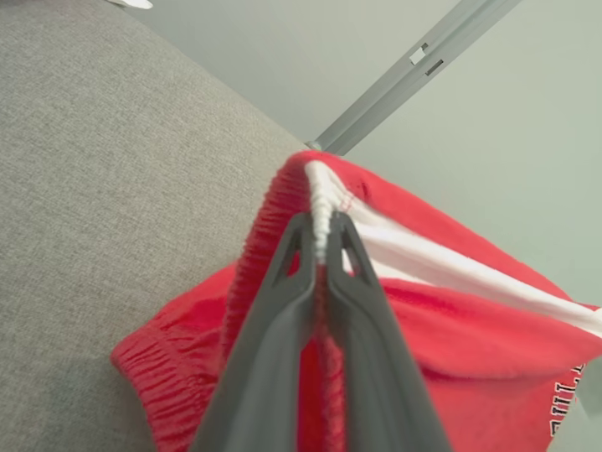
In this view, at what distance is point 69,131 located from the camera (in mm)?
216

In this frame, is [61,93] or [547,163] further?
[547,163]

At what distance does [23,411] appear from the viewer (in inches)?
5.59

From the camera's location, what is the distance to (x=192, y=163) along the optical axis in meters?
0.270

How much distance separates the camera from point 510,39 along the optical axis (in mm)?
656

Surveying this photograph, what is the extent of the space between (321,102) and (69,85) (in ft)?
1.774

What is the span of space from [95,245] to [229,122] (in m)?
0.183

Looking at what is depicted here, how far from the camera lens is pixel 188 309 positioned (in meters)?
0.190

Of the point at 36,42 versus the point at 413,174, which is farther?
the point at 413,174

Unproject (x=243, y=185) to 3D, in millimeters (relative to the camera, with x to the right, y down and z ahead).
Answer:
(-41, -29, 295)

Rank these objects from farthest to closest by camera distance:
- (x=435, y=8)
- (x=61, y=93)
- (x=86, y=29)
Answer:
(x=435, y=8), (x=86, y=29), (x=61, y=93)

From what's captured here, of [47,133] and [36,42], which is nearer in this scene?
[47,133]

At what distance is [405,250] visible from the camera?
12.6cm

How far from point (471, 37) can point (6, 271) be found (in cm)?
71.5

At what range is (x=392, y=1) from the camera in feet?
1.996

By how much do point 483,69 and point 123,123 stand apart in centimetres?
65.0

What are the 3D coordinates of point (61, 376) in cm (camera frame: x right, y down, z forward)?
(-8.8, 5.6, 15.5)

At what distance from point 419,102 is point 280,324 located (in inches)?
29.19

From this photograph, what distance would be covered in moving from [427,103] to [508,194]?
305mm

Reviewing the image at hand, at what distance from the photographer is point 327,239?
92mm

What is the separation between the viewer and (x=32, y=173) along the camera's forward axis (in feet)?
0.617

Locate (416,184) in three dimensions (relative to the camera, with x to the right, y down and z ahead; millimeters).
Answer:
(245, -88, 858)

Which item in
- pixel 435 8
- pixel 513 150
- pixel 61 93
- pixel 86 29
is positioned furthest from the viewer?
pixel 513 150
